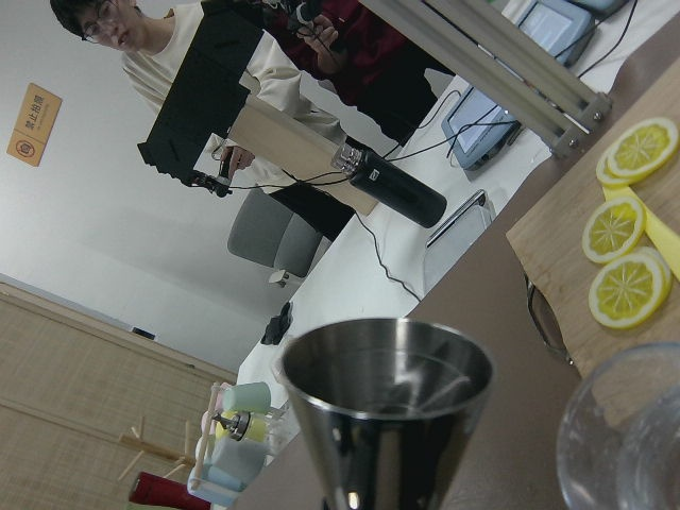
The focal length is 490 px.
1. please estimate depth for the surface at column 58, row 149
about 237.6 centimetres
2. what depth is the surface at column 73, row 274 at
about 268.7 centimetres
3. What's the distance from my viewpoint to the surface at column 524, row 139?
about 82.5 centimetres
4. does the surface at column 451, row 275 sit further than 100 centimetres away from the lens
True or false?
false
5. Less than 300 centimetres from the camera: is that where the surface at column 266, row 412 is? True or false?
true
